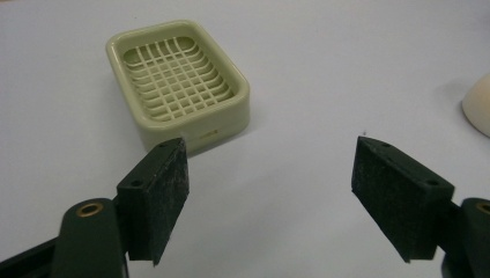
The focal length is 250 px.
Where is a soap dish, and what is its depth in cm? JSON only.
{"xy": [179, 81], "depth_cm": 20.2}
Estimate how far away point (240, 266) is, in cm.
14.0
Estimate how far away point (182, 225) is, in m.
0.152
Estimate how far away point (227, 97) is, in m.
0.195
